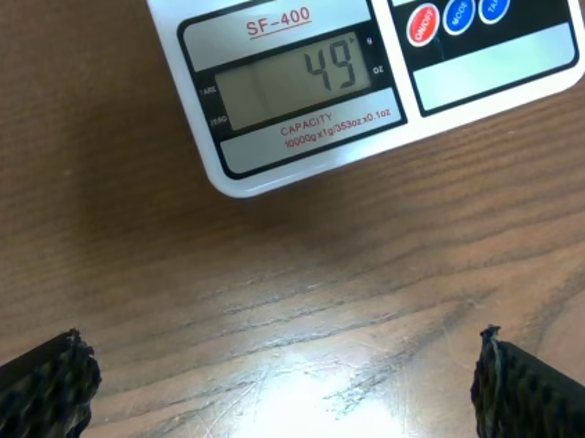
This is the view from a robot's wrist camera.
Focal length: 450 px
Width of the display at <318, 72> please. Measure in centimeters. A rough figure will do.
Approx. 2 cm

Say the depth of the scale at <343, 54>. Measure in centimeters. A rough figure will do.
Approx. 15 cm

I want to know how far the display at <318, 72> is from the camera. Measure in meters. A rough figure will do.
Approx. 0.15 m

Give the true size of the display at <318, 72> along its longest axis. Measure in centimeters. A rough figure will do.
Approx. 5 cm

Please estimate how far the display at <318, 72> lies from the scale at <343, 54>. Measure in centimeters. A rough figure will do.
Approx. 1 cm

